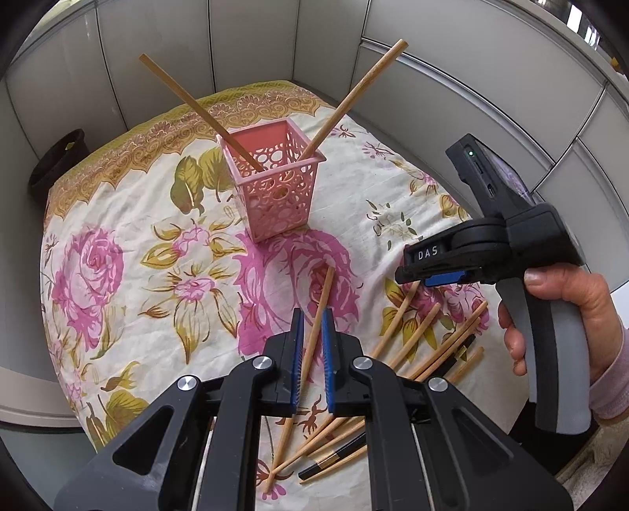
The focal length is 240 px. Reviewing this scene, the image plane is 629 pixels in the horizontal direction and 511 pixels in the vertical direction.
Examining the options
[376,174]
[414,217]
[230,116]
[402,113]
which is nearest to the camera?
[414,217]

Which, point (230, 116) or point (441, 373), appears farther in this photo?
point (230, 116)

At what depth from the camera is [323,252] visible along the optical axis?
265 mm

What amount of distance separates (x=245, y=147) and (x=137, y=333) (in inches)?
8.75

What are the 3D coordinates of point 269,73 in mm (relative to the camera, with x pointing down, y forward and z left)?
(-859, 882, 212)

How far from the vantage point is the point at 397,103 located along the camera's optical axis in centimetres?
67.1

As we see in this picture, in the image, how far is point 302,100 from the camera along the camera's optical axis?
0.41 m

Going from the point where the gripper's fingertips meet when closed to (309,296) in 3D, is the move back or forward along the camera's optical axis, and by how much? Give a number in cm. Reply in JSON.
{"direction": "forward", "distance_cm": 10.8}

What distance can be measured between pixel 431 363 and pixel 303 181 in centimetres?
21.9

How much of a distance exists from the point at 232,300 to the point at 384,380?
0.19 m

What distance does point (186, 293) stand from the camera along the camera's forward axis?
225 mm

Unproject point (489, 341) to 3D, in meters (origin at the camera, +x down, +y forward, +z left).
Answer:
(0.103, 0.227, -0.213)

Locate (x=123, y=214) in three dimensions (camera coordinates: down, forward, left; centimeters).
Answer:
(-5.9, 25.2, 26.2)

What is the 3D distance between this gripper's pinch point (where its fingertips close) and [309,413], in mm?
117

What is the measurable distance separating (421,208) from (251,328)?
0.27 m

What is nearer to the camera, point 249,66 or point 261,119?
point 261,119

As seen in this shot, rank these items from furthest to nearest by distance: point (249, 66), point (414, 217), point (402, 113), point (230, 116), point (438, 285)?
point (249, 66) > point (402, 113) > point (230, 116) > point (414, 217) > point (438, 285)

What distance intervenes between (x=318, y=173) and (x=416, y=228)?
151mm

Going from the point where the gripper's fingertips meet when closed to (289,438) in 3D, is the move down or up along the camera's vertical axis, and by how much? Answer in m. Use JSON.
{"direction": "down", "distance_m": 0.125}

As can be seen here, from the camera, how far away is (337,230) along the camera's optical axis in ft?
0.92

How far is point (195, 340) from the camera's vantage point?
204mm

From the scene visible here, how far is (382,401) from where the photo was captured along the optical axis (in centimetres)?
5.8

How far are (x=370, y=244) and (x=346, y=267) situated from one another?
4.2 centimetres

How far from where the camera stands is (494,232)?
0.359ft

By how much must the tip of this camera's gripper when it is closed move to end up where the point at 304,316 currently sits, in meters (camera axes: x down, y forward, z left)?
(0.022, 0.098, 0.009)

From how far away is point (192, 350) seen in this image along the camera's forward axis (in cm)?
19.8

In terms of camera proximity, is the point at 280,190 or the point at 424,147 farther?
the point at 424,147
